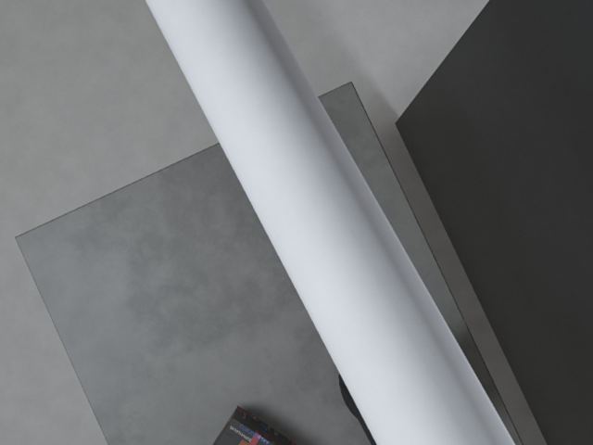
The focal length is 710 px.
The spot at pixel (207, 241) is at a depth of 99.1 centimeters.
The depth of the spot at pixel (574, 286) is 112.6 centimeters.
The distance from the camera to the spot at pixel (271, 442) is 91.2 centimeters.
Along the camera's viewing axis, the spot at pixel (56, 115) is 187.8 centimeters out.
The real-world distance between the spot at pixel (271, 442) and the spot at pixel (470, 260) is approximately 96.6 centimeters.
